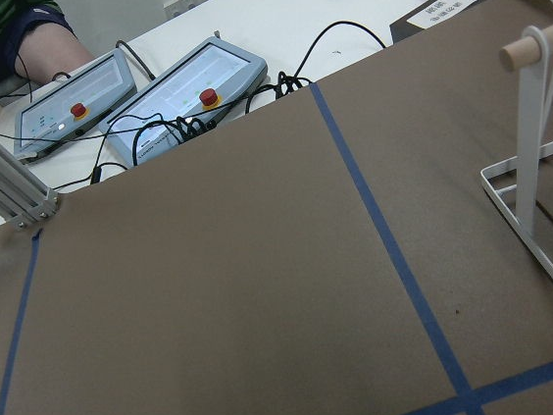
- Quick one: the point at column 382, row 255 nearer the lens than the point at column 504, row 371? Answer in JSON.
- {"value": false}
- Need depth of the point at column 5, row 101 from the camera. Measure in centimetres. Answer in JSON.
- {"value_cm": 122.0}
- Which of the point at column 147, row 118 and the point at column 336, row 376 is at the greater distance from the camera? Answer in JSON.
- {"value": "point at column 147, row 118"}
- the camera and the point at column 241, row 165 less than 80 cm apart? Answer in JSON.
- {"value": true}
- camera to the point at column 447, row 68 distance pls
Measure in centimetres. Answer in JSON.
- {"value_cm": 49.1}
- how far the point at column 241, row 165 from the point at column 5, row 101
Measure in centimetres. Answer in JSON.
- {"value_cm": 102.3}
